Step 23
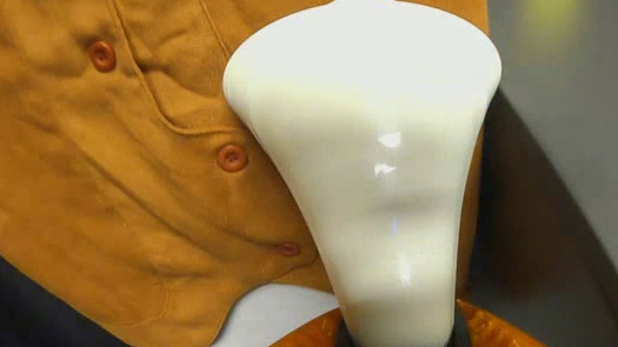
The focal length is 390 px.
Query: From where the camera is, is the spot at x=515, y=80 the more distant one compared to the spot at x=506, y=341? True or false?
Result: True
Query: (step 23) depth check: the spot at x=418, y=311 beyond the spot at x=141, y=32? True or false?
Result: False
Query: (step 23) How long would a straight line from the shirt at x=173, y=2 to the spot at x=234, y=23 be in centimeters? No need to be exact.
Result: About 3 cm
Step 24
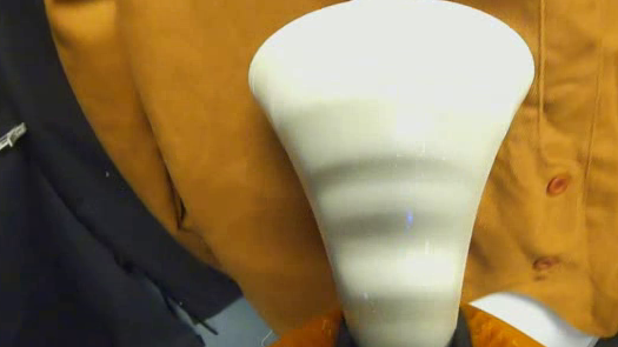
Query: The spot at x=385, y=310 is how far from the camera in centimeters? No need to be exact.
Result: About 12 cm
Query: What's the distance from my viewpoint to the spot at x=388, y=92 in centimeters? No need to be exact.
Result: About 12 cm
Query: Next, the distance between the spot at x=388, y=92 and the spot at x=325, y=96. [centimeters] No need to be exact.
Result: About 2 cm
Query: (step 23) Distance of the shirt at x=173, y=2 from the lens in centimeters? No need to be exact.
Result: About 13 cm
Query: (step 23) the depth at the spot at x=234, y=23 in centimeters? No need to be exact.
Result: About 14 cm
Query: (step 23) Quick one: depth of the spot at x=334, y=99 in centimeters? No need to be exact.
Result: About 12 cm
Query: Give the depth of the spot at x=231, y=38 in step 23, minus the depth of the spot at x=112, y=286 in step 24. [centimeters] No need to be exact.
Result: -92 cm
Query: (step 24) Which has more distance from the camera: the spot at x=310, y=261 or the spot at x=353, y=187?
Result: The spot at x=310, y=261
